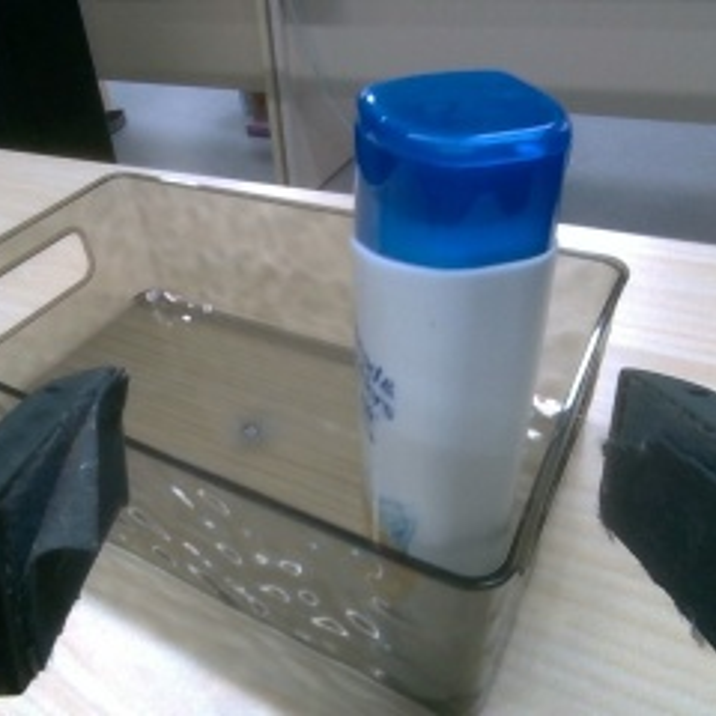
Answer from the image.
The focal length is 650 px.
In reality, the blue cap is 3.4 cm wide.
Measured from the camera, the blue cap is 9.9 cm away.
